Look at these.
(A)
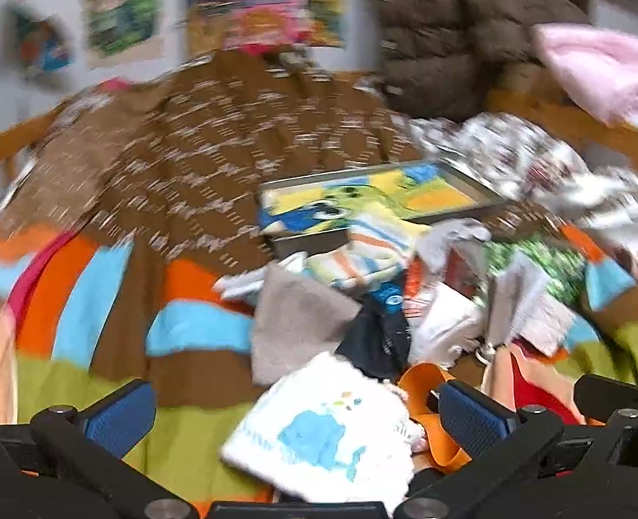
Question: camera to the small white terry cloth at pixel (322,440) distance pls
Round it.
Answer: About 0.28 m.

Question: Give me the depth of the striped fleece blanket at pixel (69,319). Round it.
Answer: About 0.36 m.

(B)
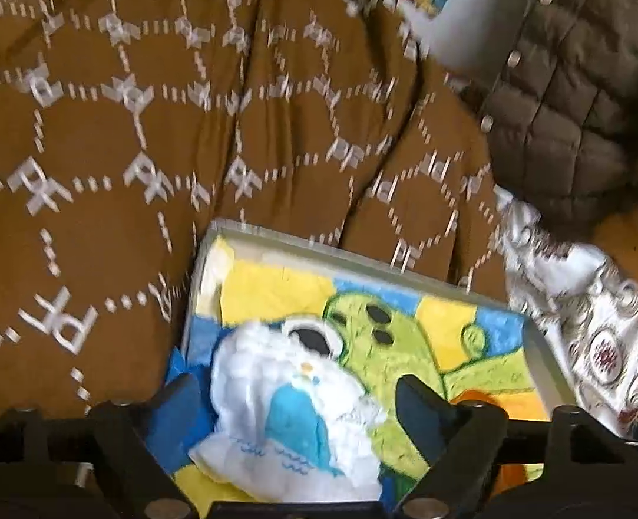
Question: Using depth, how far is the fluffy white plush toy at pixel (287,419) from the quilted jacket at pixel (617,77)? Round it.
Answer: About 0.73 m.

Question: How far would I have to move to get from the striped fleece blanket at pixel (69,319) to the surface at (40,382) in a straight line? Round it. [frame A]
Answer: About 0.08 m.

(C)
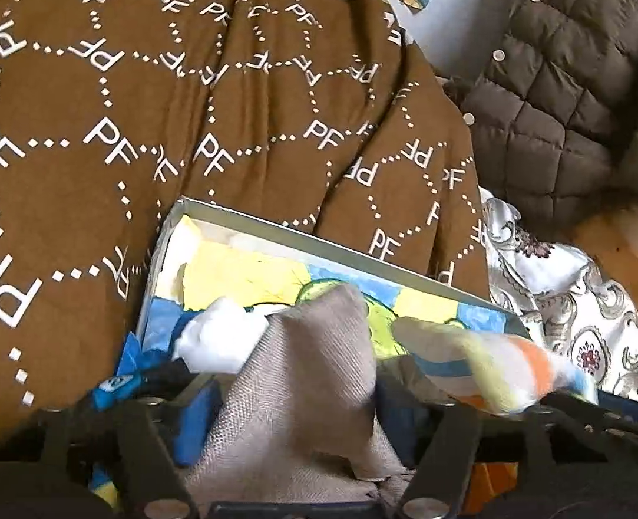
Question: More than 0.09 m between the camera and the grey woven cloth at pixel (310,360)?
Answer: Yes.

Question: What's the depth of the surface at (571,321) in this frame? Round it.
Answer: About 0.48 m.

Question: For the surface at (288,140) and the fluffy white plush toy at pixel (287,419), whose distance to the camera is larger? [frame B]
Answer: The surface at (288,140).

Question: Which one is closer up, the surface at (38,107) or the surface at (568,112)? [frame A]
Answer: The surface at (568,112).

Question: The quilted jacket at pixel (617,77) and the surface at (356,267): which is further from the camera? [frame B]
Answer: The quilted jacket at pixel (617,77).

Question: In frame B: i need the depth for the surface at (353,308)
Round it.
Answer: About 0.38 m.

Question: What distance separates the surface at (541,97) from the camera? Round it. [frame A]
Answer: About 0.85 m.

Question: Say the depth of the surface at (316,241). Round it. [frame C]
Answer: About 0.36 m.

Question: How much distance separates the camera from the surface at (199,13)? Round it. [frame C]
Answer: About 0.34 m.

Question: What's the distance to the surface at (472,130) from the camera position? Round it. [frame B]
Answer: About 0.50 m.

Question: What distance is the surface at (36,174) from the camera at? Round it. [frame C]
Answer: About 0.18 m.

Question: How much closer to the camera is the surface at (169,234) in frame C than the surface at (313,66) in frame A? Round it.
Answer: 0.74 m.

